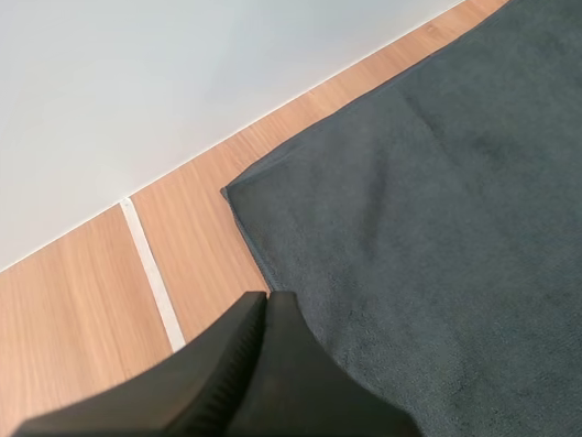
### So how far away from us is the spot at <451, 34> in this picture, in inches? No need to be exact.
15 in

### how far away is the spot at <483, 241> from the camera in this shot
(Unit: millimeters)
318 mm

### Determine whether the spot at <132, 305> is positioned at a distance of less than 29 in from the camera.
yes

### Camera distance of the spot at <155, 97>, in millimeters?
331 mm

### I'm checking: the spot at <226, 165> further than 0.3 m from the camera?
yes

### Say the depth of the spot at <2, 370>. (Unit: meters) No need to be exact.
0.39 m

